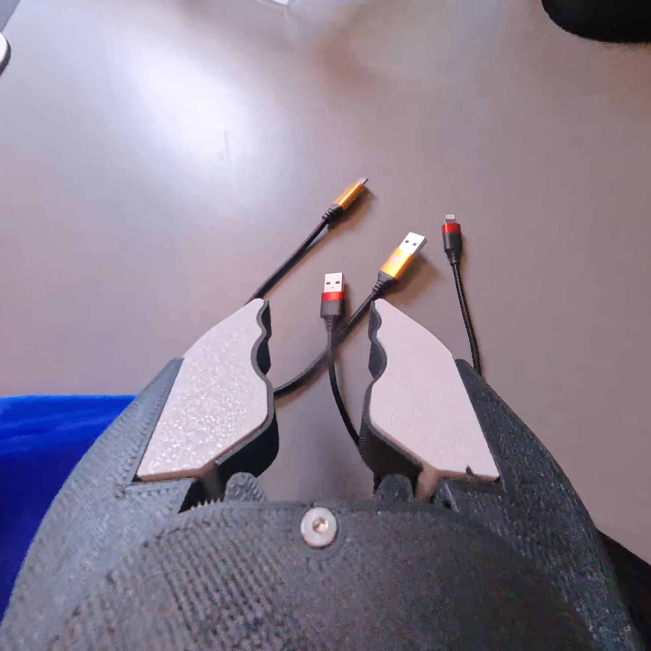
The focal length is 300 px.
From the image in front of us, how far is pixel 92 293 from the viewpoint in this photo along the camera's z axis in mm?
197

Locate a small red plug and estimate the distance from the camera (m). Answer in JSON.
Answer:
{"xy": [451, 232], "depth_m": 0.181}

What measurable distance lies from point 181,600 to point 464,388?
0.07 meters

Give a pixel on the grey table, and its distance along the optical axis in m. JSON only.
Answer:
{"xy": [158, 161], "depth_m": 0.216}

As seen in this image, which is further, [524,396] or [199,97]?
[199,97]

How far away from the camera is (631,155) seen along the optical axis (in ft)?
0.62

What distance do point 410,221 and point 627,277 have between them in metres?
0.13

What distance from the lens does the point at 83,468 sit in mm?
61

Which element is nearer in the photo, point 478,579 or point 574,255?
point 478,579

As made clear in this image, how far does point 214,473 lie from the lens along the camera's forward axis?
0.06m

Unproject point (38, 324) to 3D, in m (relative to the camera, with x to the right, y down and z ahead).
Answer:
(-0.190, -0.001, 0.194)

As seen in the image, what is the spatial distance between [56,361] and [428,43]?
342 mm

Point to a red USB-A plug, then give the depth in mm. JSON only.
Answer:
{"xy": [333, 289], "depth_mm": 180}

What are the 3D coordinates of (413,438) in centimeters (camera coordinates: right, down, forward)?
(2.0, 2.6, 6.9)

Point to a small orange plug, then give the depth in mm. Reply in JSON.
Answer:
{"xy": [348, 194], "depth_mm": 189}

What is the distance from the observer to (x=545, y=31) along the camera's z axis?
0.21 m

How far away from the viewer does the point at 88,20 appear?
25.1 centimetres

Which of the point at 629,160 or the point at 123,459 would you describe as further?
the point at 629,160

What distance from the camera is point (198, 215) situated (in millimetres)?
204

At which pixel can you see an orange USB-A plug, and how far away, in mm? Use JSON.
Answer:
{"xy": [401, 258], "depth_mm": 176}

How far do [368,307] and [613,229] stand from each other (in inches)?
6.04

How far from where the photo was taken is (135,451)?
0.07m
